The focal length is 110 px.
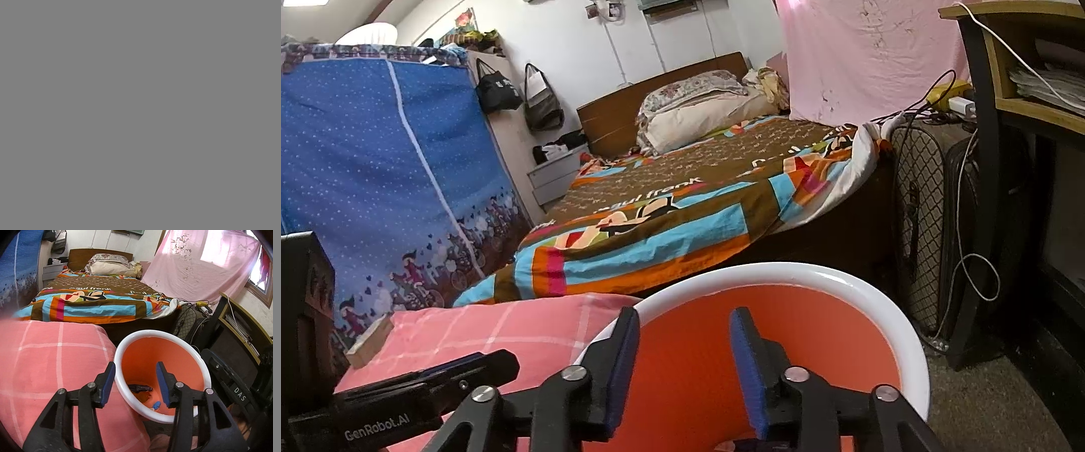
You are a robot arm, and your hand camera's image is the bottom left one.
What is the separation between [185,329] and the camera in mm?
692

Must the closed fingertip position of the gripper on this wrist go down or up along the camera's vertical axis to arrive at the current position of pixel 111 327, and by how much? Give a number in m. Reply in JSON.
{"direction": "up", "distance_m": 0.097}

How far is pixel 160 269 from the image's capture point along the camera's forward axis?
1.24m

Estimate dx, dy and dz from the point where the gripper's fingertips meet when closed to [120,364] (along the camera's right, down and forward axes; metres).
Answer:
(-0.029, 0.018, 0.079)

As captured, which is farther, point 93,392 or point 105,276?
point 105,276

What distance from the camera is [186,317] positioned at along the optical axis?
672 millimetres

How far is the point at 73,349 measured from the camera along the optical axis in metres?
0.18

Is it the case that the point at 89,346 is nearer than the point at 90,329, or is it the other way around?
the point at 89,346

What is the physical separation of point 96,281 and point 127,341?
116.8 centimetres

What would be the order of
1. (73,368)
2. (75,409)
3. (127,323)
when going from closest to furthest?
(75,409) < (73,368) < (127,323)

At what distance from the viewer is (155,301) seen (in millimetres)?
824

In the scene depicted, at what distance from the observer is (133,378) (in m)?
0.44

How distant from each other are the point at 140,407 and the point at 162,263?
1631 mm

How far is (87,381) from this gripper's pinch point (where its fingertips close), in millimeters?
83

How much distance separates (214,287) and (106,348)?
103.5 cm

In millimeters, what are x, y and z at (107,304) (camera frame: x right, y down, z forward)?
(-144, -183, 528)

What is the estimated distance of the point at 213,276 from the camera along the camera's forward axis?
0.65m

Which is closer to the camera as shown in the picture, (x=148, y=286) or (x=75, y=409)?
(x=75, y=409)

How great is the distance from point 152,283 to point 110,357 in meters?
1.46

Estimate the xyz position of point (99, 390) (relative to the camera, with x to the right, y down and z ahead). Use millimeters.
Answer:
(-28, 40, 72)

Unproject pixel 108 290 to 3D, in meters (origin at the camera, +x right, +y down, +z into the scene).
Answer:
(-0.231, -0.434, 0.843)

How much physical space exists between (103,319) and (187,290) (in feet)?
3.17

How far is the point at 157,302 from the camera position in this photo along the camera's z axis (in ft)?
2.23

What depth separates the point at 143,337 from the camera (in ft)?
1.03

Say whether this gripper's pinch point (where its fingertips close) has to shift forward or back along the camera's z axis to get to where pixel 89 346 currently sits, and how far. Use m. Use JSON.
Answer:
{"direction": "forward", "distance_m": 0.081}

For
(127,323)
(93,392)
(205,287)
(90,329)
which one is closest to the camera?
(93,392)

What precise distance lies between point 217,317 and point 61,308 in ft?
2.78
